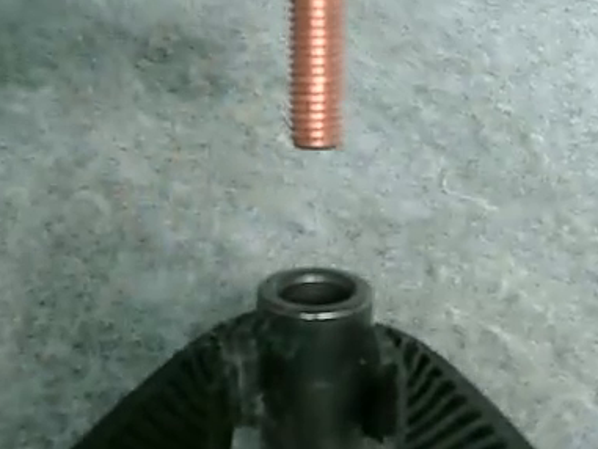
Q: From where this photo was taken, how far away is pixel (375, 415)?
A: Maybe 11.7 cm.
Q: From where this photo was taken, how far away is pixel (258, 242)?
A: Maybe 21.4 cm.
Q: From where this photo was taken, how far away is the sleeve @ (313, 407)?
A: Maybe 11.4 cm.
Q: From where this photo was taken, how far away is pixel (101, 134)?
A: Maybe 22.7 cm.
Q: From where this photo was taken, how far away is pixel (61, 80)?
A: Maybe 23.8 cm.
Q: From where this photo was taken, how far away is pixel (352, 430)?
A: Maybe 11.7 cm.
